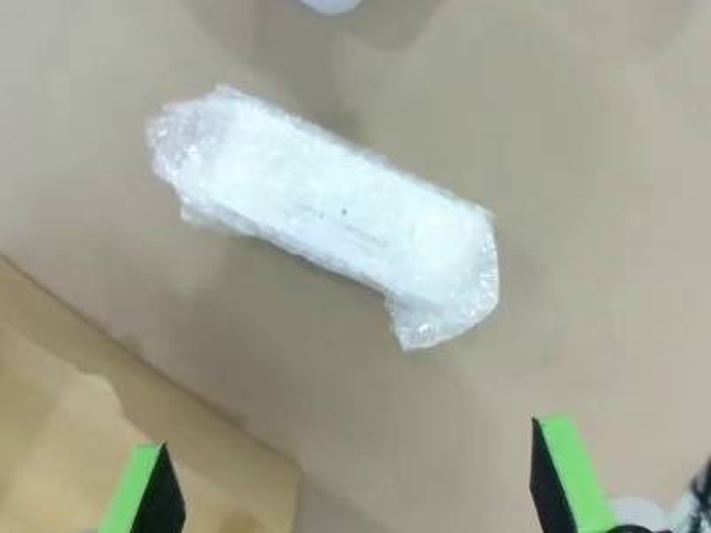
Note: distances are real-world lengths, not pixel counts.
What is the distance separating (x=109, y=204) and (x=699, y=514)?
56.8cm

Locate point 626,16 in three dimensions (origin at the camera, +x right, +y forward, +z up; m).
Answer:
(0.170, 0.361, 0.156)

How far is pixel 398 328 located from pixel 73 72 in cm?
25.0

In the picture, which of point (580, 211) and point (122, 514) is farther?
point (580, 211)

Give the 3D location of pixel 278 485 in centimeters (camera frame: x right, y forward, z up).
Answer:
(-4.3, 34.8, -12.3)

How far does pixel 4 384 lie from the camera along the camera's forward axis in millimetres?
377

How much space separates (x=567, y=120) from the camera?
1.206ft

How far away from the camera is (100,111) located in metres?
0.363

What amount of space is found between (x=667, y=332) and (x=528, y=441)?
0.374 feet

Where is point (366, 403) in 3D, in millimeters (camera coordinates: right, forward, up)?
(7, 385, -83)

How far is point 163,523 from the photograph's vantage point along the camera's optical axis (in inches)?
4.94

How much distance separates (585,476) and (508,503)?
0.308 metres

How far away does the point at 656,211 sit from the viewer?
37.4 cm

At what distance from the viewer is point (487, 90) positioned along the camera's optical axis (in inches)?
14.37

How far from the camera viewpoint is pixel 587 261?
377 mm

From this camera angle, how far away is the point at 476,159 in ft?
1.212

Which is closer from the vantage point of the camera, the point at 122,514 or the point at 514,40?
the point at 122,514

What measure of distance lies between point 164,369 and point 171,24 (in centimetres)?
20.9

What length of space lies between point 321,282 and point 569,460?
0.873 feet

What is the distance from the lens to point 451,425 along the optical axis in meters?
0.387
